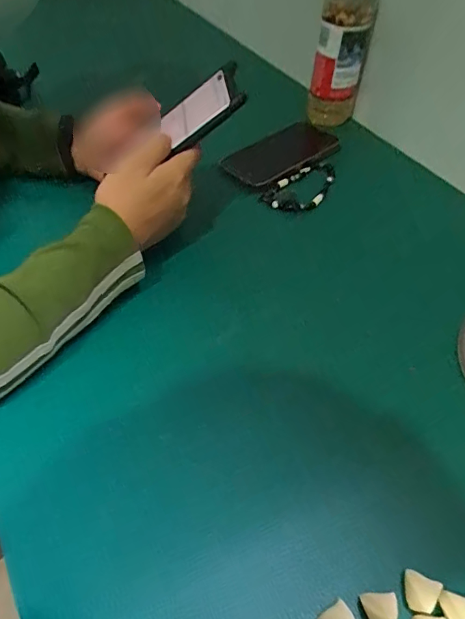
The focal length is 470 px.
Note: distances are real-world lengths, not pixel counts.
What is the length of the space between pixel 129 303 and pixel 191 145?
160mm

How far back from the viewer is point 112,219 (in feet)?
1.325

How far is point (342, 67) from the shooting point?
25.81 inches

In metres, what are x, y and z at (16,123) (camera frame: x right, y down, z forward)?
(-0.255, -0.215, 0.562)

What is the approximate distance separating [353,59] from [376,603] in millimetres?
623

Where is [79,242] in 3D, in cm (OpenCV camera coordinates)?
(-13.2, -5.5, 40.1)

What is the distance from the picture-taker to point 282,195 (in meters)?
0.587

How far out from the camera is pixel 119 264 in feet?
1.406

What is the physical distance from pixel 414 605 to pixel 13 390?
336 mm

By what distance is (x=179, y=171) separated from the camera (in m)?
0.446

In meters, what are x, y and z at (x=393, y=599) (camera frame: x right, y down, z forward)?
(0.102, 0.185, 0.284)

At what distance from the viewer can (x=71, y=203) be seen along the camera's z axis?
0.650m

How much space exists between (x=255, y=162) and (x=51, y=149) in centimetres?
26.8

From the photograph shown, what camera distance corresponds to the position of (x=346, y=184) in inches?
24.01

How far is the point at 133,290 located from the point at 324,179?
11.55 inches

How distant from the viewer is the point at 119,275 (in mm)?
434

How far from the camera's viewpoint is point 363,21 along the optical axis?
620 millimetres

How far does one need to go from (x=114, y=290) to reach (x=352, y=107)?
463 mm
